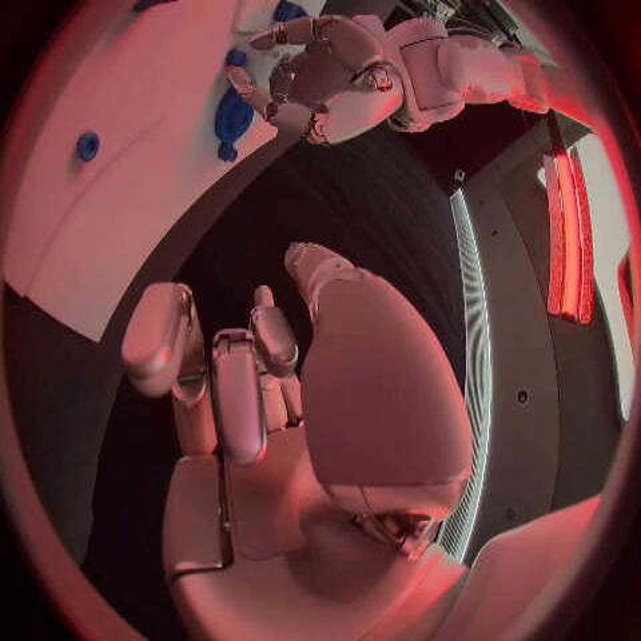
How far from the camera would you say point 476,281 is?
155.3 cm

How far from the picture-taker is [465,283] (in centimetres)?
167.0

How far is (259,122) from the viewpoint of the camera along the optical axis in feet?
0.684

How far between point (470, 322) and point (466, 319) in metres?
0.055

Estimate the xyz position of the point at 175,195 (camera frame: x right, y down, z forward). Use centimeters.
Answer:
(-15.7, -11.0, 14.5)

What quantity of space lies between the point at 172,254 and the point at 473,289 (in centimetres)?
240.8

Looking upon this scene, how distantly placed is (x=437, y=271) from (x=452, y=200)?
1.623 meters

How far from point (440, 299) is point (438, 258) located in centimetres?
37.1

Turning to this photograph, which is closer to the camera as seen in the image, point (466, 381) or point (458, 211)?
point (466, 381)

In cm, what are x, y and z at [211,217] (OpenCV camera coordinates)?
(-18.2, -14.2, 26.1)

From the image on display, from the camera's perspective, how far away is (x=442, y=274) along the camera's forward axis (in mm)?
1420

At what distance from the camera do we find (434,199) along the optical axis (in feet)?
5.655

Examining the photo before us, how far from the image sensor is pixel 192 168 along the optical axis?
0.148m

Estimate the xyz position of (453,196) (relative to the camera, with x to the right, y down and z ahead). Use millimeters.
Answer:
(2084, -1499, 2036)

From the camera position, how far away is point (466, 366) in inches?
55.13

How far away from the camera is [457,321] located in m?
1.442

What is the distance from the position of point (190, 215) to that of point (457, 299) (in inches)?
82.32

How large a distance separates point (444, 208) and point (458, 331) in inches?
53.24

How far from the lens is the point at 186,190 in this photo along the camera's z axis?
0.158 meters
